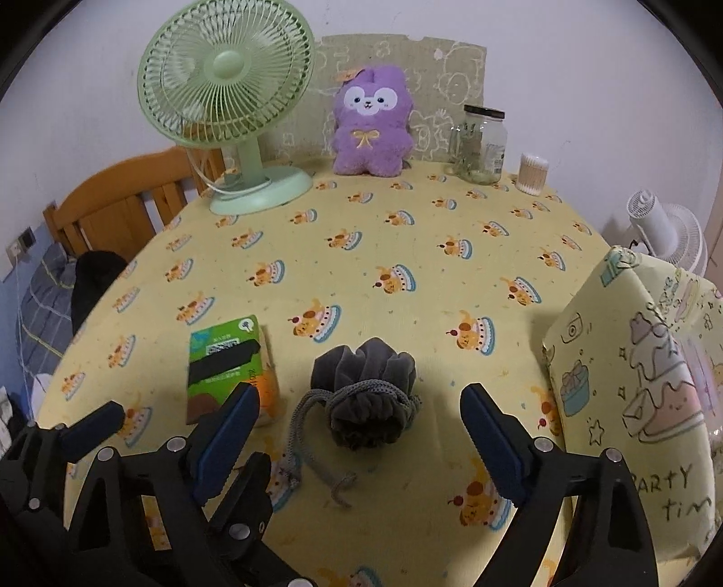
the spot at pixel (376,256) depth value (metres) ... 0.258
the spot at pixel (226,220) distance from viewpoint (metres) ... 0.341
far object the spot at pixel (545,376) vs the spot at pixel (322,270) ... spot at pixel (322,270)
